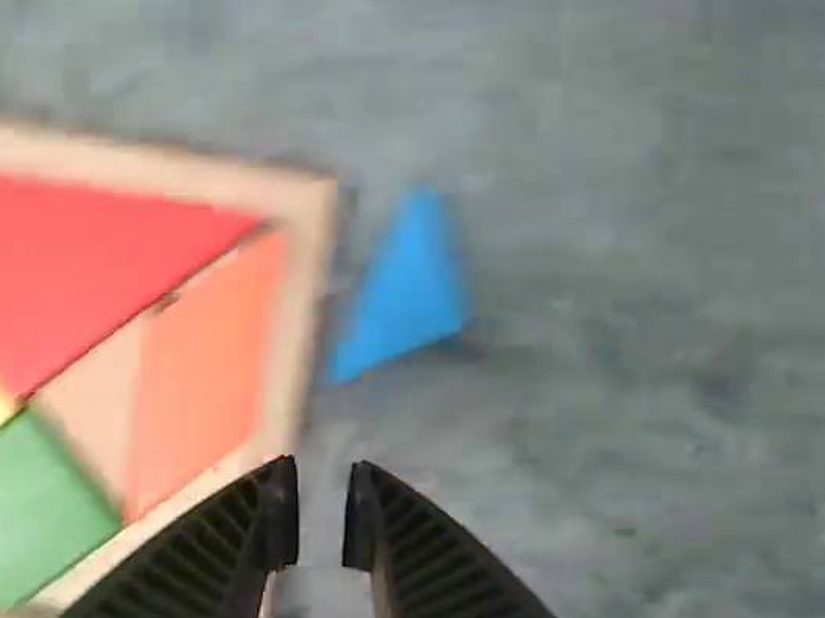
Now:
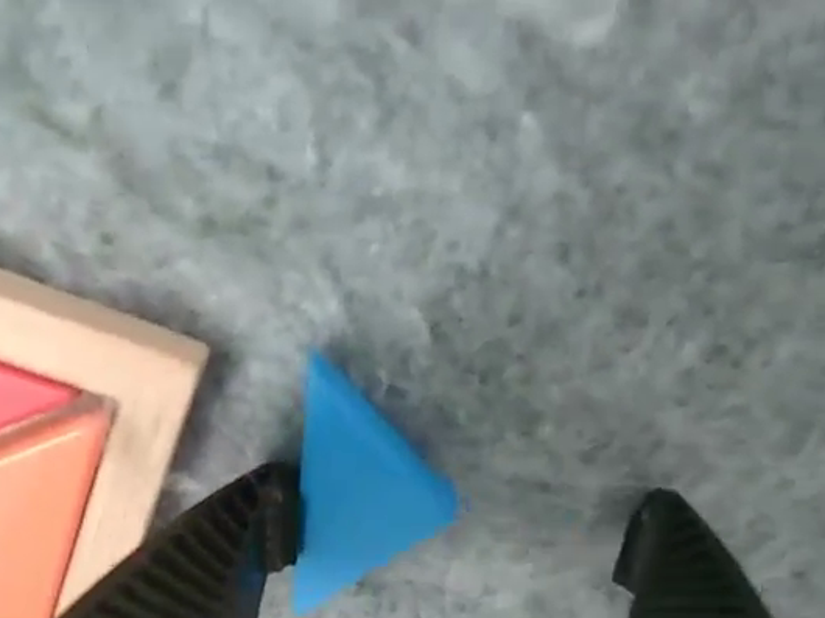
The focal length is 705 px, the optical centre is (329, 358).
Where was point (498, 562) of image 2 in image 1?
[554, 308]
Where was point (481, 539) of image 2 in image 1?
[536, 292]
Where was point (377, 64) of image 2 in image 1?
out of view
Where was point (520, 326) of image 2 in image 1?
[515, 125]
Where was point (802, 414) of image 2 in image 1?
[720, 141]
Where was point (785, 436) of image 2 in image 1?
[715, 159]
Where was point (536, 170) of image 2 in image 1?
[493, 24]
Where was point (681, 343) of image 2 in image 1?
[620, 110]
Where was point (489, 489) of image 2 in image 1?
[530, 250]
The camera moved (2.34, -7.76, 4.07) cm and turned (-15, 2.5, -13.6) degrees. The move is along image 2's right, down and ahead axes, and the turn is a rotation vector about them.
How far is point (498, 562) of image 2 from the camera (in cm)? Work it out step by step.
Same point in image 1: (554, 308)
Lens distortion: small
Corrected for the turn = (554, 308) rotated by (15, -2.5, 13.6) degrees = (558, 172)
Disparity in y = 172 - 562 = -390 px
Pixels from centre = 172 - 358 = -186 px
Depth = (focal length * move down - pixels from centre * move ahead) / disparity = (705 * (-7.76) - (-186) * 4.07) / (-390) = (-5470.8 - (-757.02)) / (-390) = -4713.78 / (-390) = 12.1 cm
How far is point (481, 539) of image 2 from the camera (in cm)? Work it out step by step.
Same point in image 1: (536, 292)
Lens distortion: small
Corrected for the turn = (536, 292) rotated by (15, -2.5, 13.6) degrees = (545, 151)
Disparity in y = 151 - 539 = -388 px
Pixels from centre = 151 - 358 = -207 px
Depth = (focal length * move down - pixels from centre * move ahead) / disparity = (705 * (-7.76) - (-207) * 4.07) / (-388) = (-5470.8 - (-842.49)) / (-388) = -4628.31 / (-388) = 11.9 cm
